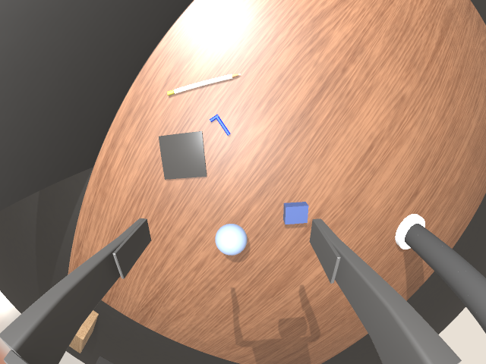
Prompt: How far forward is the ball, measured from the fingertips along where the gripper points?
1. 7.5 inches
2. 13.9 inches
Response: 1

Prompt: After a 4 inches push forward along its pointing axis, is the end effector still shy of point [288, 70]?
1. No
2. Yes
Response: 2

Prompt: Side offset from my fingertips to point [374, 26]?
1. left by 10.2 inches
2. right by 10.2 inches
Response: 2

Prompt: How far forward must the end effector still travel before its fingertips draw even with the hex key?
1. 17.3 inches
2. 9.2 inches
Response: 2

